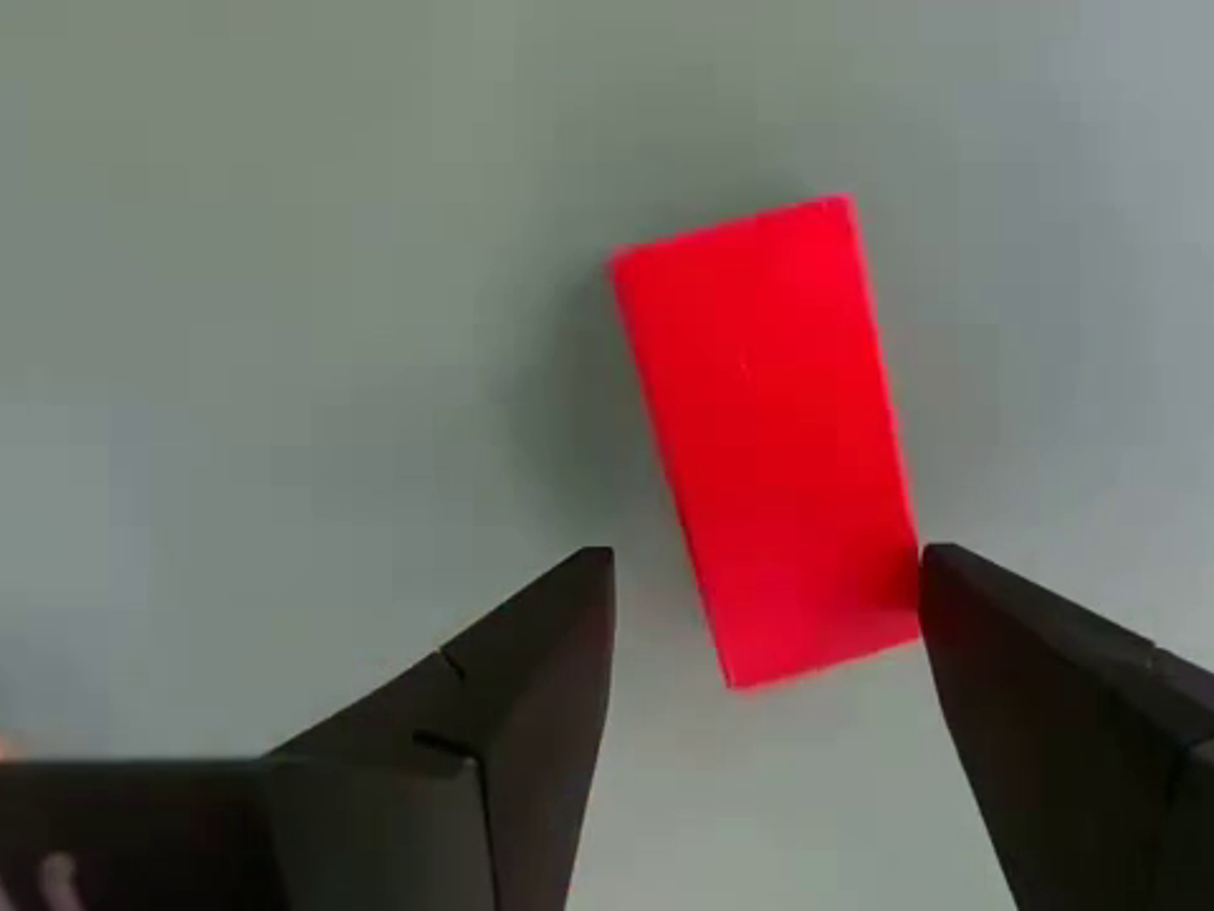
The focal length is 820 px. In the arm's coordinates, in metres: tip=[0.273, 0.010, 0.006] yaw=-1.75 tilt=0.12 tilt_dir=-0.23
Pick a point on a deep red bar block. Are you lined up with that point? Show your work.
Deep red bar block: pixel (767, 431)
Going straight down, the gripper lands at: (792, 587)
Gap right in the image ≈ -0.004 m
Gap up in the image ≈ 0.021 m
Image right, in the arm's axes = (cos(yaw), sin(yaw)) = (cos(-1.75), sin(-1.75)) = (-0.178, -0.984)
Image up, in the arm's axes = (-sin(yaw), cos(yaw)) = (0.984, -0.178)
Move = gap right × image right + gap up × image up = -0.004 × (-0.178, -0.984) + 0.021 × (0.984, -0.178) = (0.021, 0.000) m
New position = tip + move = (0.273, 0.010) + (0.021, 0.000) = (0.294, 0.010) m
Distance to move = √(0.021² + 0.000²) = 0.021 m
Lined up (within 0.02 m)? 0.021 ≥ 0.02, so no
